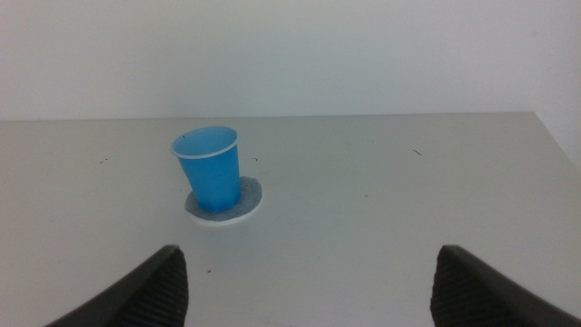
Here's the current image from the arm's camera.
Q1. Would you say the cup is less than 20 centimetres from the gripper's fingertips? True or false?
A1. false

